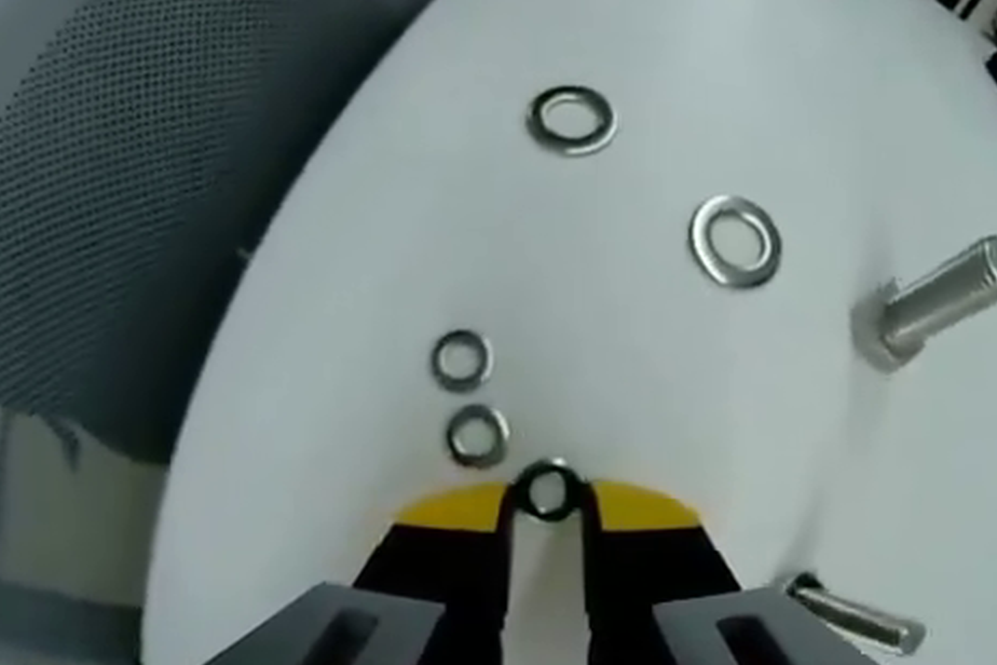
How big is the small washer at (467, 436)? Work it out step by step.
True size ≈ 1.9 cm
Opposite edges: (445, 436), (508, 436)
Apparent size = 508 - 445 = 63 px
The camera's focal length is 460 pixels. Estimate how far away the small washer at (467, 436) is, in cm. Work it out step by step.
Depth = focal length * true size / apparent size = 460 * 1.9 / 63 = 13.9 cm
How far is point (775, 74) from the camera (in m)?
0.186
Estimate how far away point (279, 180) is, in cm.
19.0
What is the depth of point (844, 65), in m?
0.192
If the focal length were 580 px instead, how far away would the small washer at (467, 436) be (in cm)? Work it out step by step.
Depth = focal length * true size / apparent size = 580 * 1.9 / 63 = 17.5 cm
